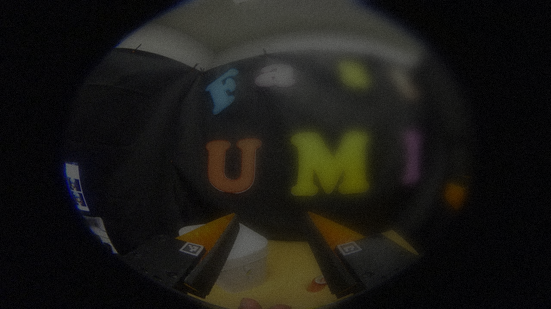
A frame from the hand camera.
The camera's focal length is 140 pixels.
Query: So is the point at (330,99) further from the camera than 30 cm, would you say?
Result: yes
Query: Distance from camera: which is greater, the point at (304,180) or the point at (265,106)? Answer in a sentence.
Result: That would be the point at (265,106).
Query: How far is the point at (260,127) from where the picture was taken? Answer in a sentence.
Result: Its depth is about 61.7 cm.
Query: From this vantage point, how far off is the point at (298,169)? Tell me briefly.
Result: About 54.6 cm.
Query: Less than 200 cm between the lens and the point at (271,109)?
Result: yes
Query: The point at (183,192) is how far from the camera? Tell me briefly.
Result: 67.6 cm from the camera.
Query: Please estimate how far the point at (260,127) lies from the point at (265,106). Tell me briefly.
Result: Around 13.1 cm, point to point.
